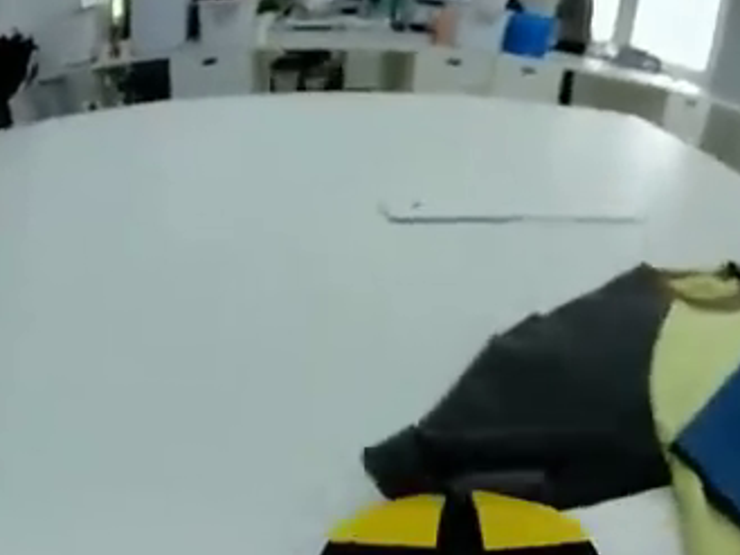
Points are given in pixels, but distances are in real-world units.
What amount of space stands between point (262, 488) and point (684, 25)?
5.892m

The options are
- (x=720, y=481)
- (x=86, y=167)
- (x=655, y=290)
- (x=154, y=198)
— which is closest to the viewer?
(x=720, y=481)

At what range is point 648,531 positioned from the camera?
16.7 cm

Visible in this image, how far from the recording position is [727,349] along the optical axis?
0.270 meters

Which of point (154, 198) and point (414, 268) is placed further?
point (154, 198)

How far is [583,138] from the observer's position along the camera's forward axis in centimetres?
74.8

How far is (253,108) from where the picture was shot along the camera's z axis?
80.6 cm

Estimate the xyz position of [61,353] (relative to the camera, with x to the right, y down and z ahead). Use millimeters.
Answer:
(-206, 46, 264)

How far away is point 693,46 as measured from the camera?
12.651ft

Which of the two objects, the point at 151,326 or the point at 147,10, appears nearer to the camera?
the point at 151,326

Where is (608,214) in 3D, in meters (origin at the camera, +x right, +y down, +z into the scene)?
(0.256, -0.071, 0.470)

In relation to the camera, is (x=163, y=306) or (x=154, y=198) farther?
(x=154, y=198)

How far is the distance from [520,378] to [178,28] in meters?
2.269

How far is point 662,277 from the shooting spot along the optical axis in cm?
34.9

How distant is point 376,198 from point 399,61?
229.4 cm

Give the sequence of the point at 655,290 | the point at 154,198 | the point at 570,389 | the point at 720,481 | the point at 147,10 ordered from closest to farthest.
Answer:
the point at 720,481 < the point at 570,389 < the point at 655,290 < the point at 154,198 < the point at 147,10

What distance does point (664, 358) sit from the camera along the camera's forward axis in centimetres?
26.5

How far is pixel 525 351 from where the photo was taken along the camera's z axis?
0.894ft

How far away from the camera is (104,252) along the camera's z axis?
37.2 cm

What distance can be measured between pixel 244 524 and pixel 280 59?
487.6cm

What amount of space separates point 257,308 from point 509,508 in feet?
0.798

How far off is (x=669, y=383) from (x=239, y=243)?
1.101 feet

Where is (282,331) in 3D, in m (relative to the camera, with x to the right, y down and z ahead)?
(-0.055, 0.033, 0.294)
